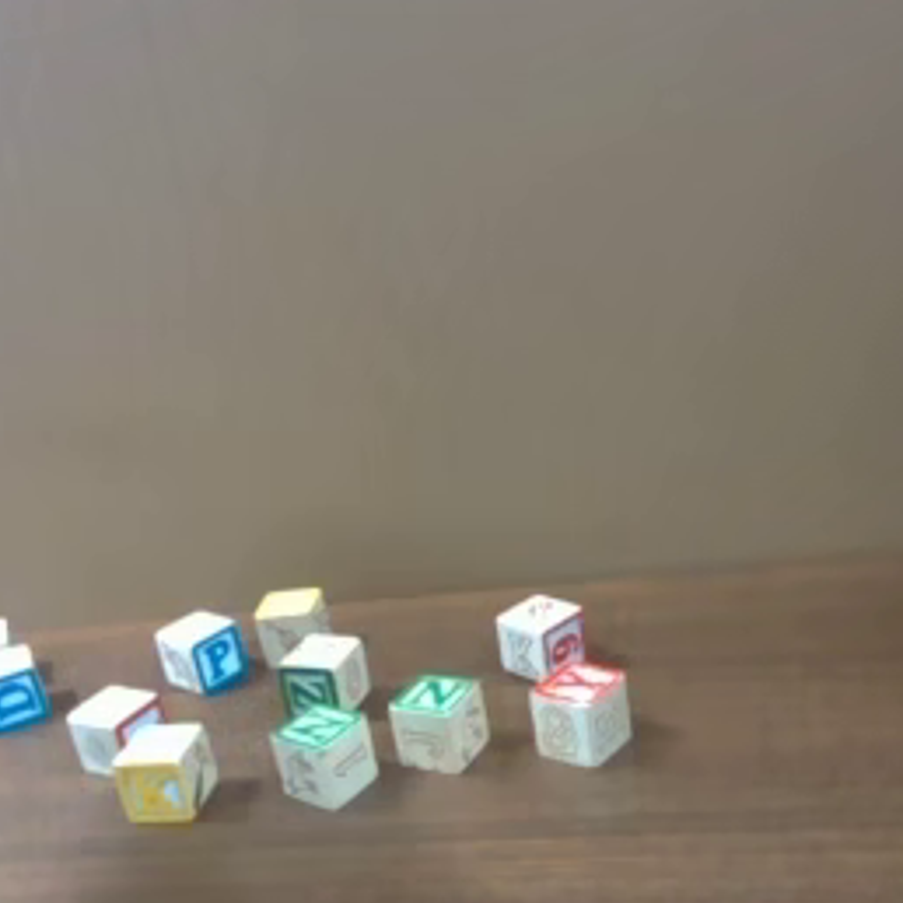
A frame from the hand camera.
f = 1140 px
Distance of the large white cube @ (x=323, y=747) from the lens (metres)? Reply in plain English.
The distance between the lens and the large white cube @ (x=323, y=747) is 0.457 metres.
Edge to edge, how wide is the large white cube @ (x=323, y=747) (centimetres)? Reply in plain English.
For the large white cube @ (x=323, y=747), the width is 4.0 centimetres.
